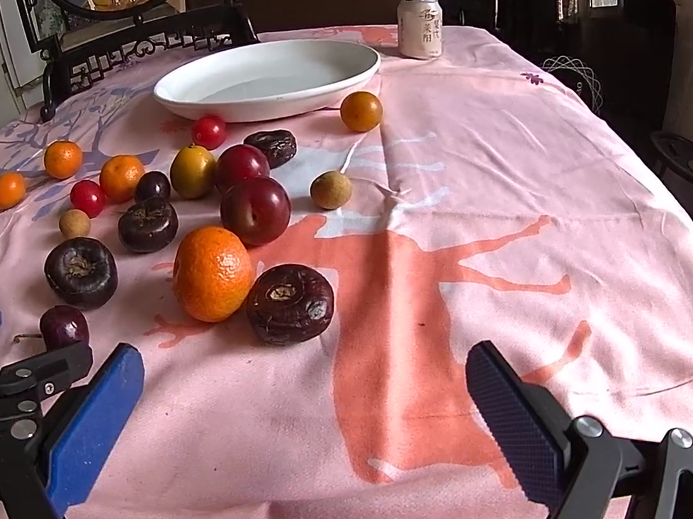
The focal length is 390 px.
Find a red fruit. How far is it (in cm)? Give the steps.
Pixel: (243, 161)
Edges: (215, 174), (264, 155)
Span in pixels = √((264 - 215)² + (174 - 155)²) = 53 px
Physical span ≈ 3.6 cm
Distance from the camera = focal length · physical span / span in pixels = 390 · 3.6 / 53 = 26.5 cm
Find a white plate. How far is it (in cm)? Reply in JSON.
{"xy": [272, 78], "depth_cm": 45.6}
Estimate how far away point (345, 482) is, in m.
0.122
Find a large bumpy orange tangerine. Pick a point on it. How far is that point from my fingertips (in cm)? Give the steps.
Where the fingertips would meet: pixel (310, 343), depth ≈ 12.9 cm
Large bumpy orange tangerine: pixel (212, 269), depth ≈ 16.6 cm
Ahead = object depth - fingertip depth = 16.6 - 12.9 = 3.7 cm
Right of the fingertips ≈ -4.2 cm
Down from the fingertips ≈ -2.2 cm
Straight-line distance = √(ahead² + right² + down²) = √(3.7² + (-4.2)² + (-2.2)²) = 6.0 cm
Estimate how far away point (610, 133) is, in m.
0.278
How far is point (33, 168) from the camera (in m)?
0.373
